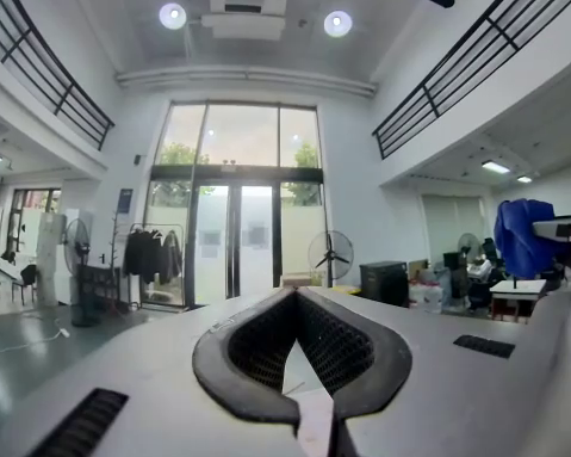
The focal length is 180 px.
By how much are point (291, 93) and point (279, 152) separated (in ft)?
4.872

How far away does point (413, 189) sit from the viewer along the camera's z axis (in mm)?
3645

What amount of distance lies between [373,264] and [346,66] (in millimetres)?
4850

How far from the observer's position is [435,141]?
1982mm

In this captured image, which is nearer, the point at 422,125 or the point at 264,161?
the point at 422,125

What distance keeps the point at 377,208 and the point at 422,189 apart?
160.4 centimetres

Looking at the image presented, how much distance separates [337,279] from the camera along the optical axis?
3016 millimetres

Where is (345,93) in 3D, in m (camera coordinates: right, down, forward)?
(1.451, -3.236, 3.505)

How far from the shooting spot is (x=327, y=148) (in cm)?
343.6

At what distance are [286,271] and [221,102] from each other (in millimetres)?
4001

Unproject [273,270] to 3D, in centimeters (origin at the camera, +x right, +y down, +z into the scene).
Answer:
(-21.3, 75.4, 326.3)

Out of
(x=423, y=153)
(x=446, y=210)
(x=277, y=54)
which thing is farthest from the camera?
(x=446, y=210)

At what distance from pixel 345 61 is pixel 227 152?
3.823m

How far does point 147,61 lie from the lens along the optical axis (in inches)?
109.28

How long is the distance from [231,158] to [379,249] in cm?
345.9

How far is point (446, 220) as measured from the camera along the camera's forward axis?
3744 mm

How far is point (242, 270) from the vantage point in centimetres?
322.3

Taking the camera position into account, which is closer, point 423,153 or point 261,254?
point 423,153

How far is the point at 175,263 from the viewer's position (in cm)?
273.5

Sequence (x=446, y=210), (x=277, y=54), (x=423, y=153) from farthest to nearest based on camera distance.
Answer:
(x=446, y=210), (x=277, y=54), (x=423, y=153)

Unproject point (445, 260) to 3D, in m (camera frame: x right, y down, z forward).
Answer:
(3.682, 0.886, 3.401)

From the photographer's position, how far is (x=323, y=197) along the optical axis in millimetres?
3521

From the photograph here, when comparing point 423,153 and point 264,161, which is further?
point 264,161
